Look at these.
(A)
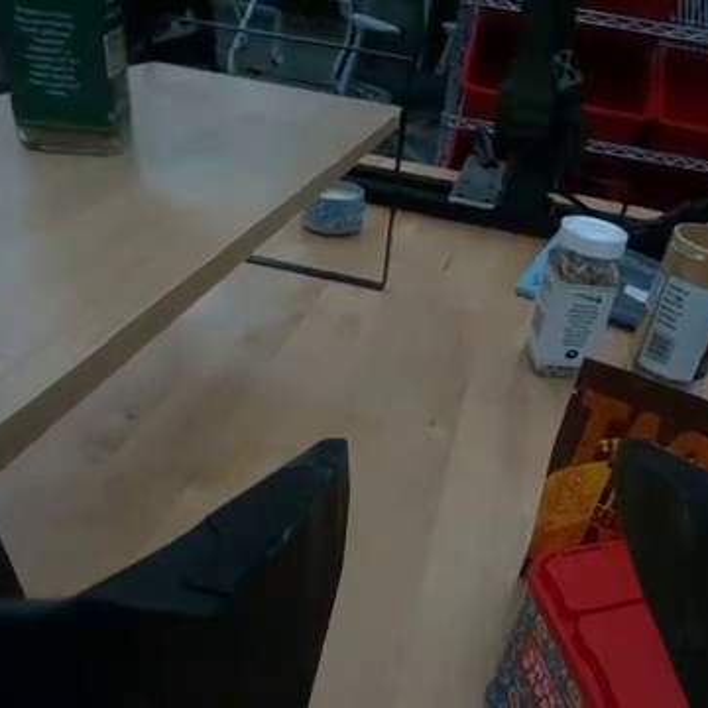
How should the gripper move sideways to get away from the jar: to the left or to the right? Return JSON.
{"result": "left"}

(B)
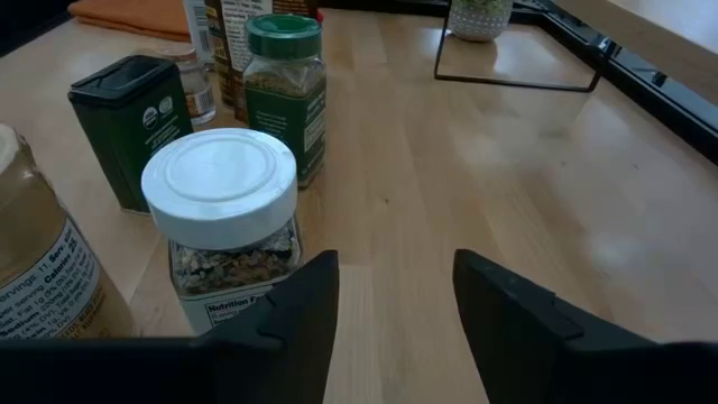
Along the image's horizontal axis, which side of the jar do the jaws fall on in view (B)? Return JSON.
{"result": "right"}

